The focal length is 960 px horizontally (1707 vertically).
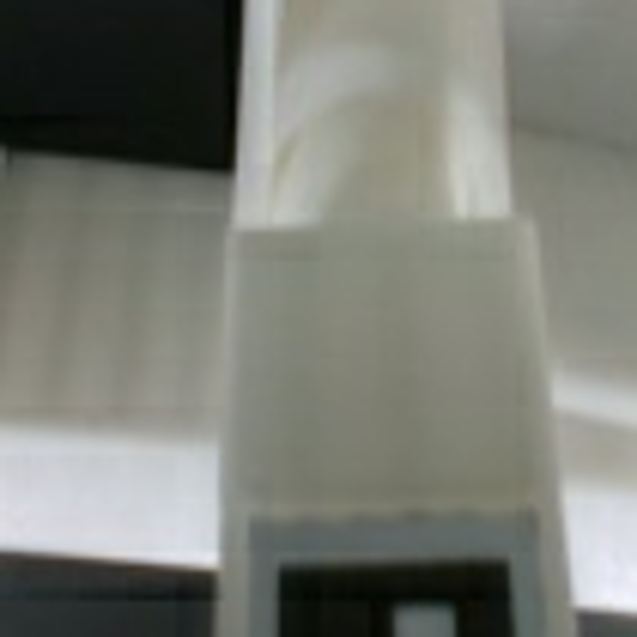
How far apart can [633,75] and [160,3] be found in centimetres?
7.0

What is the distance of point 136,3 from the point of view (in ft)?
0.464

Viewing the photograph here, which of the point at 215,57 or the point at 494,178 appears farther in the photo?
the point at 215,57

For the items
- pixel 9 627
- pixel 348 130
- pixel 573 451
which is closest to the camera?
pixel 348 130

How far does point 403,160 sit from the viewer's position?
0.115 meters

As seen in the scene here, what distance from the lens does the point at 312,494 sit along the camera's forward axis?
79 mm

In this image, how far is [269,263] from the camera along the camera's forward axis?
8.6cm

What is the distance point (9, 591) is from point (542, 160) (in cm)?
14.3

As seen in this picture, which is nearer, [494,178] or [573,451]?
[494,178]

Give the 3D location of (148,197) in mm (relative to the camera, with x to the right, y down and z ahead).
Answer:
(-27, -11, 155)

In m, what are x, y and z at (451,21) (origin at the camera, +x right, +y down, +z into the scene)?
(0.017, -0.021, 0.119)

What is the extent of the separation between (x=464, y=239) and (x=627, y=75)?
0.213 feet

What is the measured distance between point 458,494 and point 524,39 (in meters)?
0.070

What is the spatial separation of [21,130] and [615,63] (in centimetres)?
9.3

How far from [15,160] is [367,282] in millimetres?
90

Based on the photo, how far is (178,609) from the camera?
226 millimetres

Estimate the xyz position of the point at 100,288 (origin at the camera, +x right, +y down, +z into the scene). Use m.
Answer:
(-0.034, -0.003, 0.149)

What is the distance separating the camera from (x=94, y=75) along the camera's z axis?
148 millimetres

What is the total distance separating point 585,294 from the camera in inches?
5.54

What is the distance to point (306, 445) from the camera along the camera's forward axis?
80 mm

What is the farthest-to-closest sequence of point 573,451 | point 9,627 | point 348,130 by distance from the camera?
point 9,627, point 573,451, point 348,130

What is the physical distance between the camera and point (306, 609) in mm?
75
